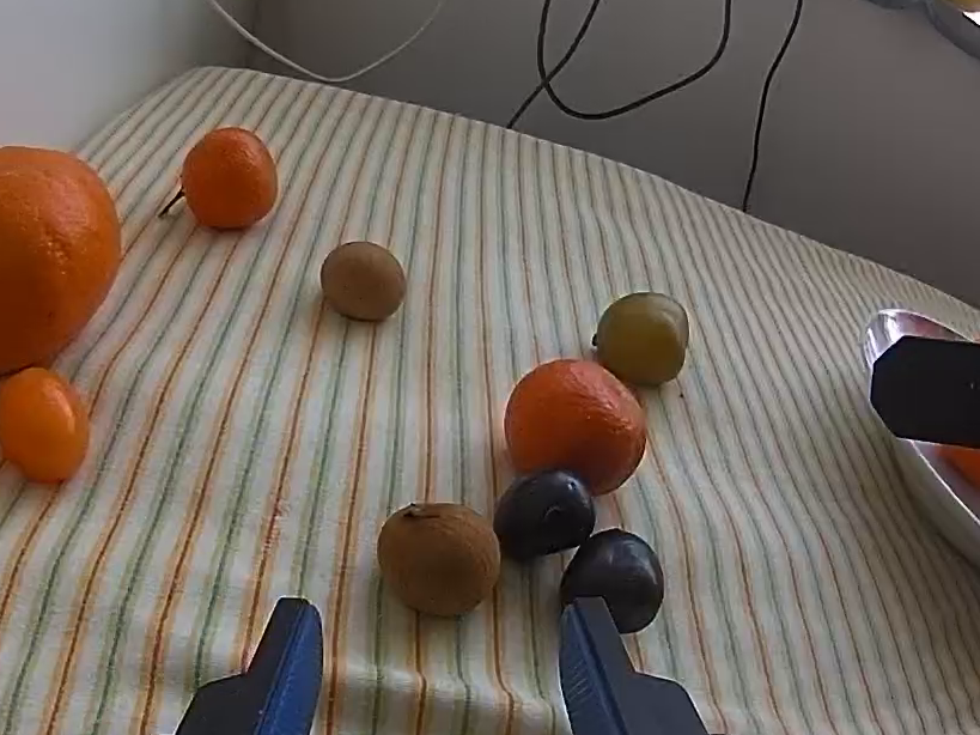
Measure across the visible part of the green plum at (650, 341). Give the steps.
Actual size ≈ 3.2 cm
Edge pixels: (596, 328), (687, 350)
Size in the image = √((687 - 596)² + (350 - 328)²) = 94 px
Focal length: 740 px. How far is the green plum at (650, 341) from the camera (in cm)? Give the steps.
Depth = focal length · actual size / size in the image = 740 · 3.2 / 94 = 25.2 cm
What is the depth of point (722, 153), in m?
0.506
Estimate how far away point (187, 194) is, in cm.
24.2
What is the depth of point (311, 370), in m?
0.214
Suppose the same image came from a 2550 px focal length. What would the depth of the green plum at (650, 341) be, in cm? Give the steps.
Depth = focal length · actual size / size in the image = 2550 · 3.2 / 94 = 86.8 cm
